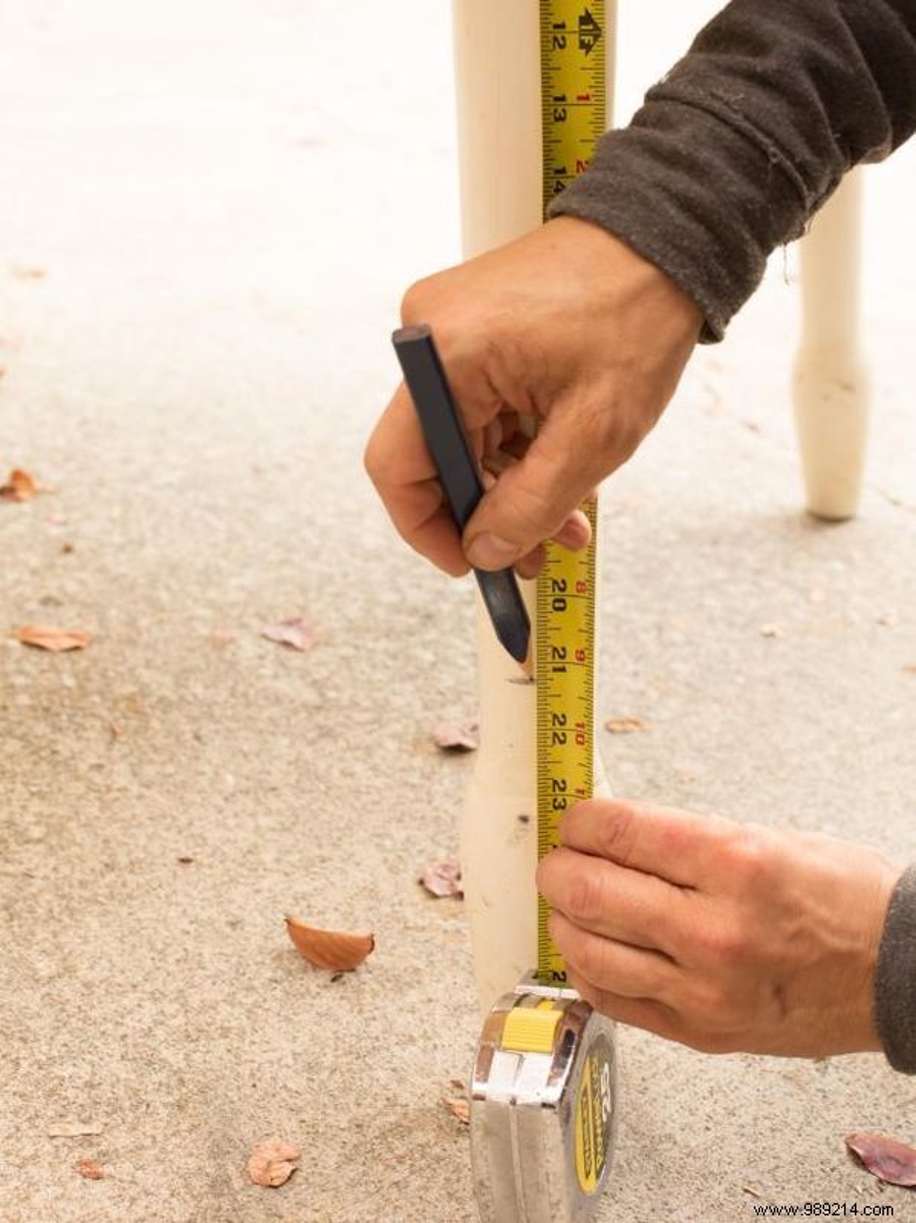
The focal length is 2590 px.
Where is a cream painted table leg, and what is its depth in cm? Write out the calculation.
Pixel: (834, 356)
Opposite edges: (831, 515), (855, 170)
Size in the image = √((855 − 831)² + (515 − 170)²) = 346 px
True size ≈ 22.8 cm
Distance from the camera = focal length × true size ÷ size in the image = 2590 × 22.8 ÷ 346 = 170.7 cm
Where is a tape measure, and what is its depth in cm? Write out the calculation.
Pixel: (563, 707)
Opposite edges: (549, 982), (591, 500)
Size in the image = √((591 − 549)² + (982 − 500)²) = 484 px
True size ≈ 20.1 cm
Distance from the camera = focal length × true size ÷ size in the image = 2590 × 20.1 ÷ 484 = 107.6 cm
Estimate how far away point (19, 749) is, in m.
1.44
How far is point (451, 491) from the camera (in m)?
0.97
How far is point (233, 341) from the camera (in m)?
2.10
